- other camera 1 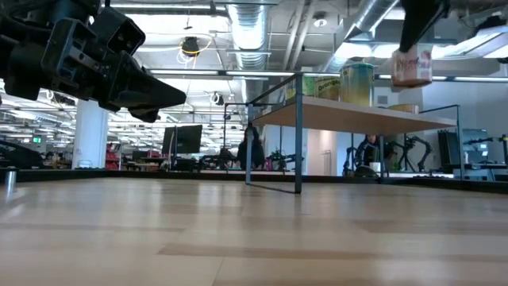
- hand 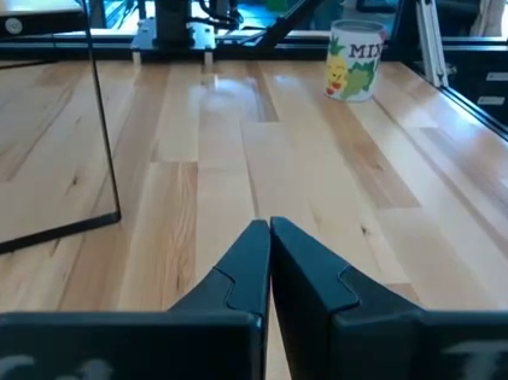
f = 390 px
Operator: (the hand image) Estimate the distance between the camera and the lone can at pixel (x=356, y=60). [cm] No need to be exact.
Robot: 45 cm
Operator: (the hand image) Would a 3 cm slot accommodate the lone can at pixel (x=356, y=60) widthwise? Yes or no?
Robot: No
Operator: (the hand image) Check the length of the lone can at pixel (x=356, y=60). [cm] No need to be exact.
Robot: 10 cm
